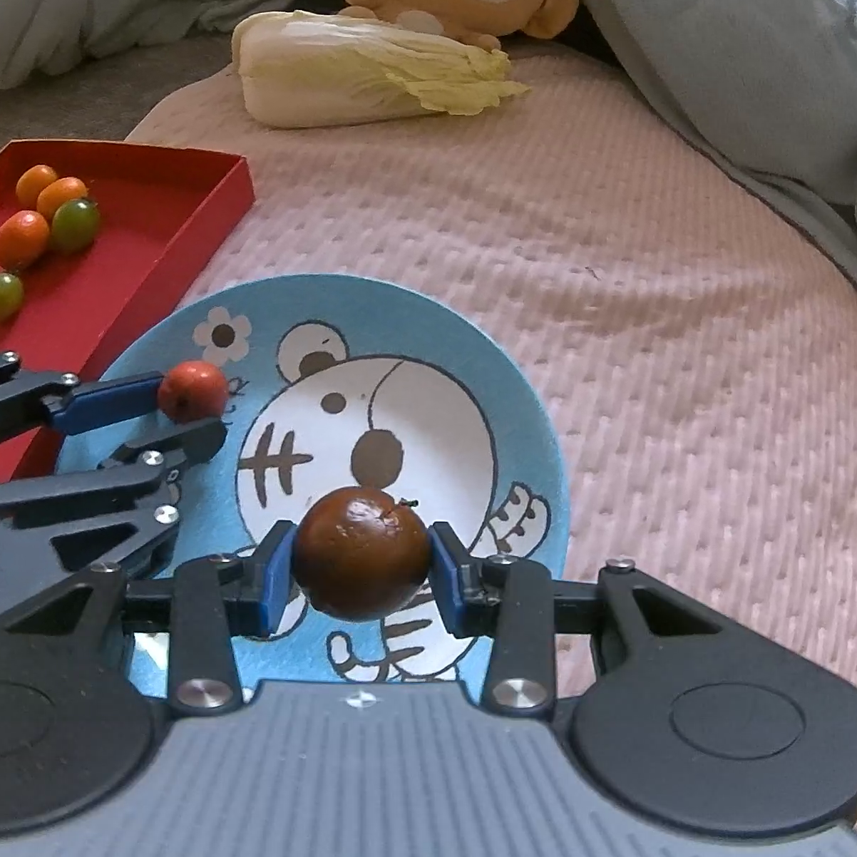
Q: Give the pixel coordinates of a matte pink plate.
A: I can't find the matte pink plate in this picture.
Q: Where in the image do you see a dark brown fruit, and how far from the camera (in inches)?
A: (361, 562), 5 inches
Q: Find a plate and give the pixel.
A: (522, 406)
